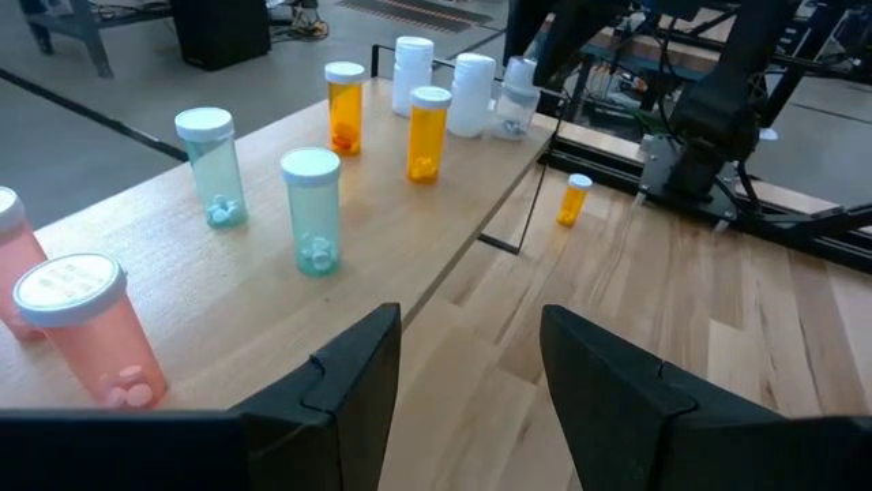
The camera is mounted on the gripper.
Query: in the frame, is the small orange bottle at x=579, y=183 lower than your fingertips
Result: no
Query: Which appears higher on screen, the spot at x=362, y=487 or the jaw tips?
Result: the jaw tips
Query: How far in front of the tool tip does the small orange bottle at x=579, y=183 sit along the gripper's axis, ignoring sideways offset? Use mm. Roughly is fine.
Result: ~416 millimetres
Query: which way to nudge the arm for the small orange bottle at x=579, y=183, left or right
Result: right
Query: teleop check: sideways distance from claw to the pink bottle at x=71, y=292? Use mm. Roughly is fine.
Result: 116 millimetres left
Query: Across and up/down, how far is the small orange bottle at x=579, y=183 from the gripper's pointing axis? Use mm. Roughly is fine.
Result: 153 millimetres right and 48 millimetres down
